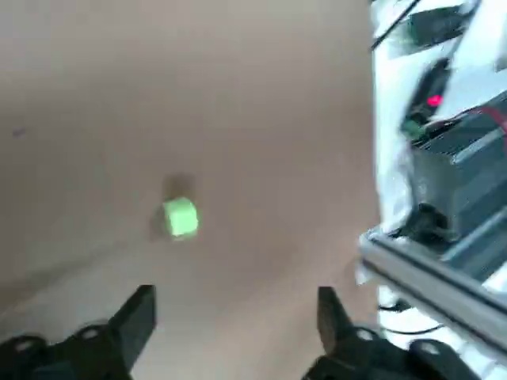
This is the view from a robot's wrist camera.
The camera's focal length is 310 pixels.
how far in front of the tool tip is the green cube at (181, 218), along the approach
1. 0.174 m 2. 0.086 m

2

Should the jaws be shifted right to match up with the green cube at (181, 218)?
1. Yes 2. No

2

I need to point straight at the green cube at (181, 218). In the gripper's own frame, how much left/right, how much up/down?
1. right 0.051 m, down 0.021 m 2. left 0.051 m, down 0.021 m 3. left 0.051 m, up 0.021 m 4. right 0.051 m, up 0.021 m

3

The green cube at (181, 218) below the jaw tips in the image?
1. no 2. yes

1

